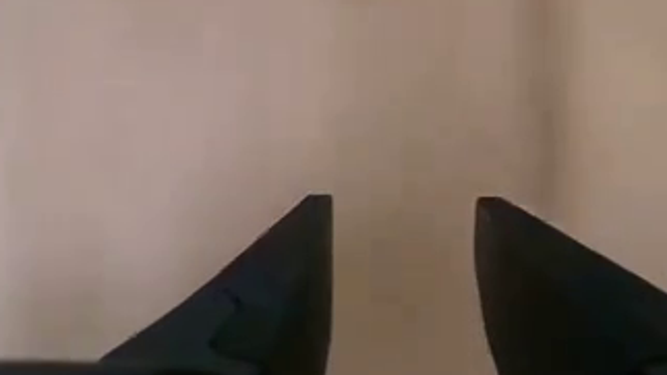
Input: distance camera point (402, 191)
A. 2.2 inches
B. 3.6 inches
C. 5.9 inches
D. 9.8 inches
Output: C.
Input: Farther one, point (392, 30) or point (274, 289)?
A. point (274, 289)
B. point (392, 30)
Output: B.
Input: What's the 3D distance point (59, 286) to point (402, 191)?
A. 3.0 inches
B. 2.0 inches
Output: A.
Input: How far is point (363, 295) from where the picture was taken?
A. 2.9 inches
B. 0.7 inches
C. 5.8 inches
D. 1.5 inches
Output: C.
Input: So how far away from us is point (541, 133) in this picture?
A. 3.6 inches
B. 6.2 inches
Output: B.
